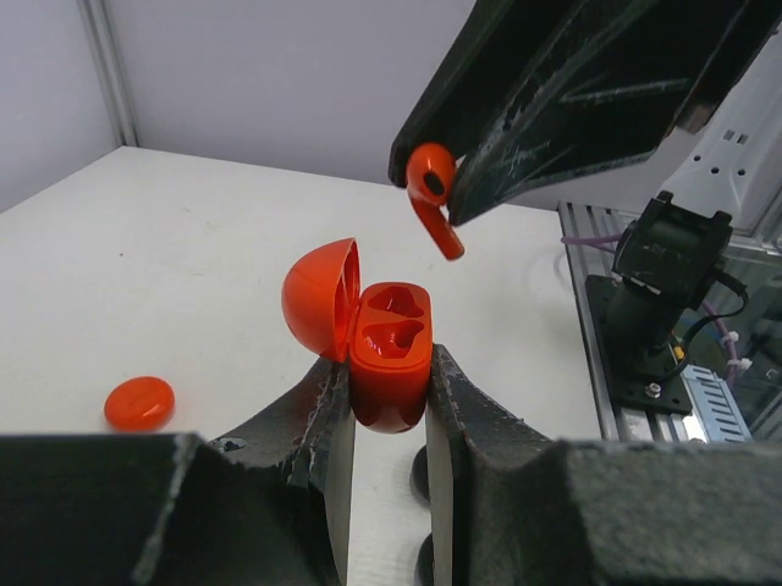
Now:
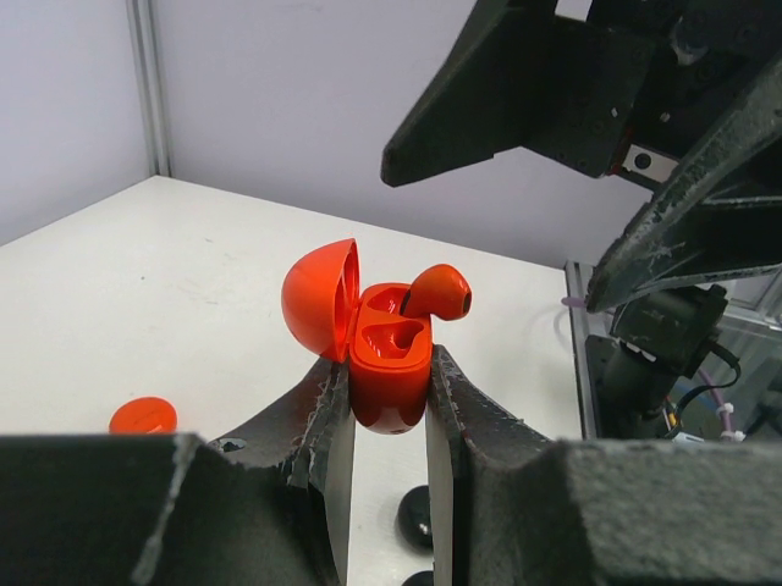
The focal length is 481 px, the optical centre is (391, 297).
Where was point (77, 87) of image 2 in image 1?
[22, 52]
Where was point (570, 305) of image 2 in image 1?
[565, 245]
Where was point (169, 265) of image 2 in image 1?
[148, 239]
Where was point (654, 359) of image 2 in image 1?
[659, 292]
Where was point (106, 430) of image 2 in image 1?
[103, 416]
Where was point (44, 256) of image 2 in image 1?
[13, 241]
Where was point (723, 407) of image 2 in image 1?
[728, 336]
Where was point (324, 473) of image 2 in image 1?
on the gripper
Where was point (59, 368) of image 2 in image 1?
[44, 355]
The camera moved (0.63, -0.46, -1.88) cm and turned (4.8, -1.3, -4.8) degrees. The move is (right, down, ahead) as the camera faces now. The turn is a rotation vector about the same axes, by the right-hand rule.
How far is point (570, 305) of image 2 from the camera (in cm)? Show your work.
Match in image 1: (565, 245)
Lens distortion: small
Corrected for the turn = (565, 245) rotated by (-4.8, 1.3, 4.8) degrees = (579, 300)
Parallax in x = 579 - 570 = 9 px, too small to triangulate
Estimated depth ≈ 64.8 cm
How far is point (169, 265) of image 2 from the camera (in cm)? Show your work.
Match in image 1: (148, 239)
Lens distortion: small
Corrected for the turn = (148, 239) rotated by (-4.8, 1.3, 4.8) degrees = (167, 261)
Parallax in y = 261 - 265 = -4 px, too small to triangulate
Estimated depth ≈ 59.7 cm
